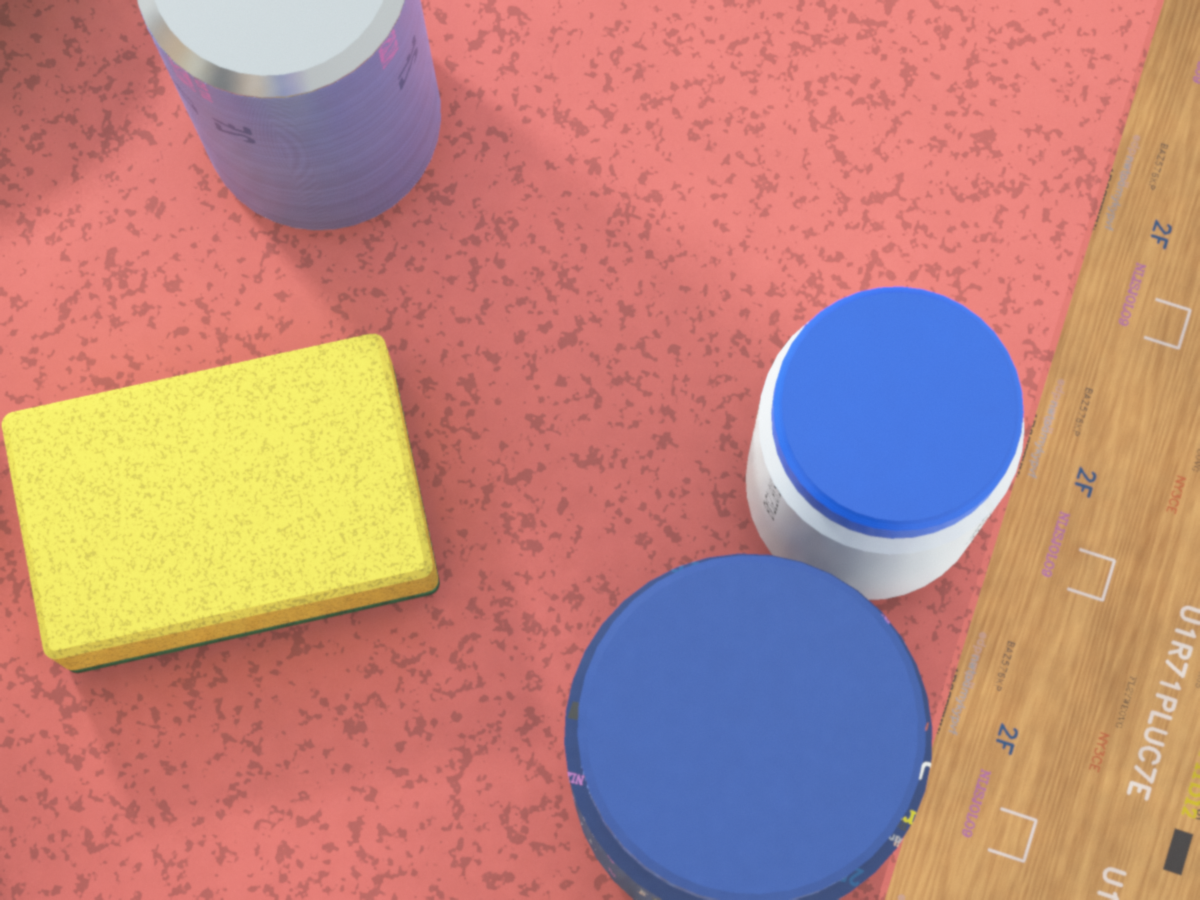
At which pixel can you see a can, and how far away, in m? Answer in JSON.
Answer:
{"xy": [305, 100], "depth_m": 0.673}

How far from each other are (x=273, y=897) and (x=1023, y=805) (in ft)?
3.074

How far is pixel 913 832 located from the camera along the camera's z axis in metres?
1.618

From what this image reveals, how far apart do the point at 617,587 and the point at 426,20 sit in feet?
0.556

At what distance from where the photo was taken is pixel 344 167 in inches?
28.72

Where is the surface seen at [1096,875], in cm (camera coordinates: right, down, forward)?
(28.2, 24.2, 161.2)

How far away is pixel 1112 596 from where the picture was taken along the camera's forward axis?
64.74 inches

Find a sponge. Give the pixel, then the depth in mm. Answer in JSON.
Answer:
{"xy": [219, 504], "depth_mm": 735}

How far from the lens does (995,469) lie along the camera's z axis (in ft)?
2.187

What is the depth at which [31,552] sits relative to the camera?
0.733 meters

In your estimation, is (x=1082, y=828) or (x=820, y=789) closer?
(x=820, y=789)

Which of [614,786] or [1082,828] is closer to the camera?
[614,786]

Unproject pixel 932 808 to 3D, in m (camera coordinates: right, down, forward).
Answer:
(0.190, 0.205, 1.621)

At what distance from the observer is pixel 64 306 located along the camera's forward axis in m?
0.780

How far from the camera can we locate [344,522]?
2.408ft

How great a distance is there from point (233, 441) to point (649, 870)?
0.576ft

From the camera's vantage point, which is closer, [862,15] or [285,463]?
[285,463]

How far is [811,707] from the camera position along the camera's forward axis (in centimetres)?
63.8

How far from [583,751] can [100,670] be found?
7.04 inches
